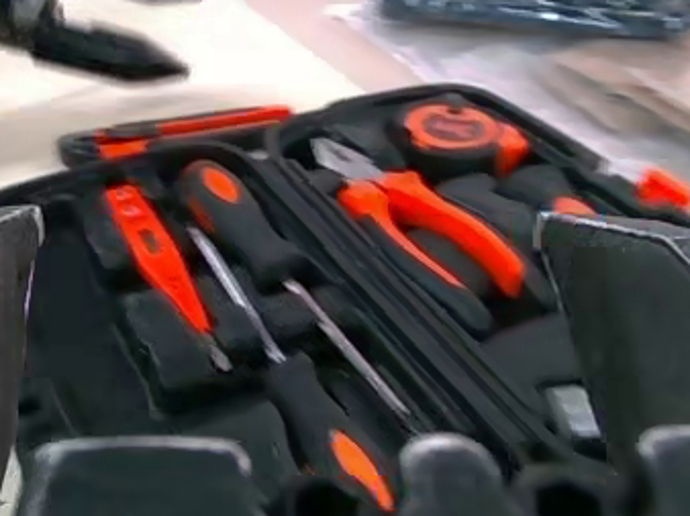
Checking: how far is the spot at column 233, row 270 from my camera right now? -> Looking through the camera, the spot at column 233, row 270 is about 33.8cm away.
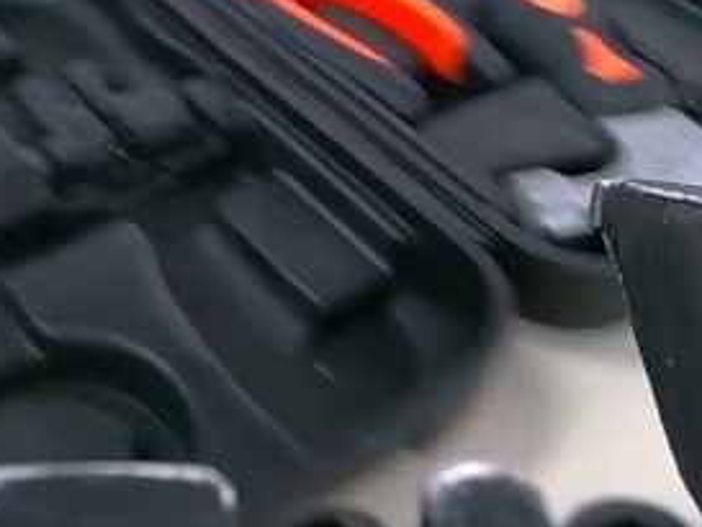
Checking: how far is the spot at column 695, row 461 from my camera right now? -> Looking through the camera, the spot at column 695, row 461 is about 8.8cm away.
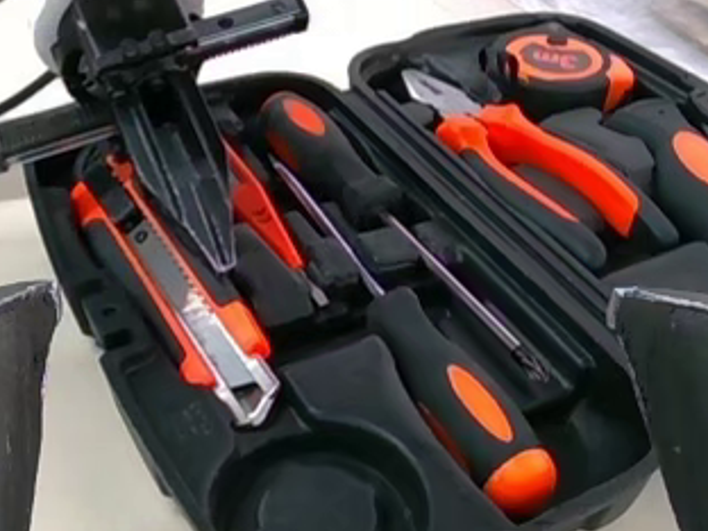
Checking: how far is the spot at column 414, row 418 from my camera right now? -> Looking through the camera, the spot at column 414, row 418 is about 26.5cm away.
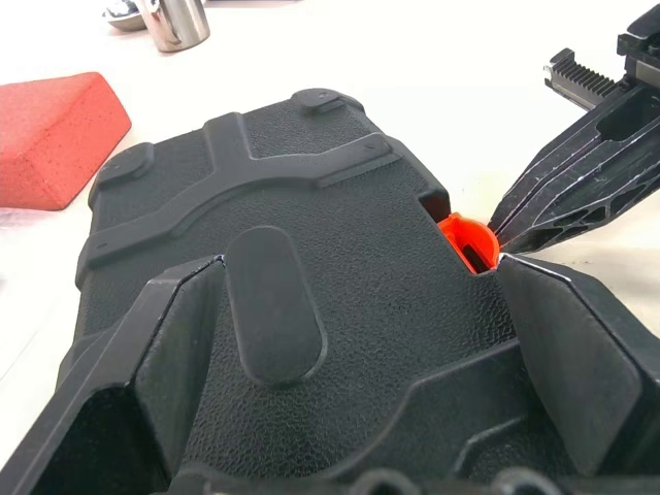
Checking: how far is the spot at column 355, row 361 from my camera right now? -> Looking through the camera, the spot at column 355, row 361 is about 10.1cm away.
